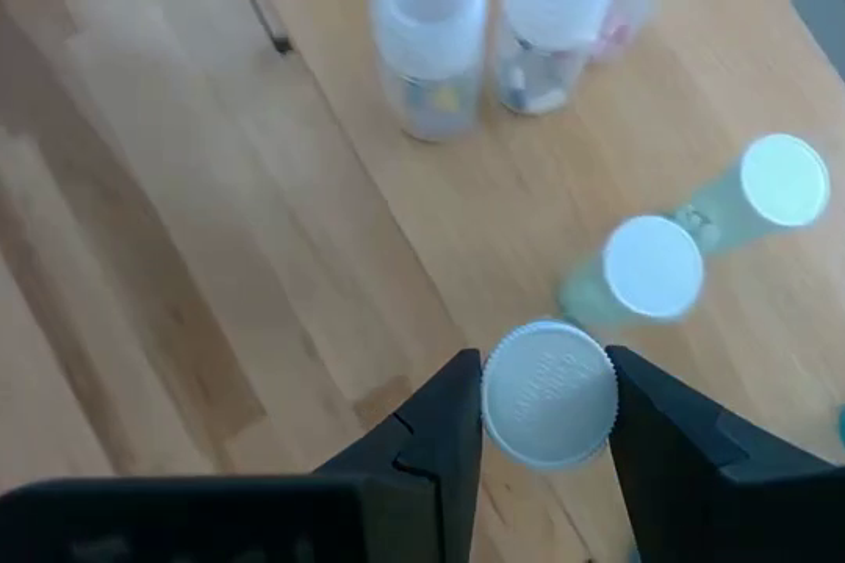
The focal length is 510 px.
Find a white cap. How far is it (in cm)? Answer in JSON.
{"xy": [548, 383], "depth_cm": 9.3}
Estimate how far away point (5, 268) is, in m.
0.300
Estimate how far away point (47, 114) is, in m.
0.316
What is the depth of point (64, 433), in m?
0.290
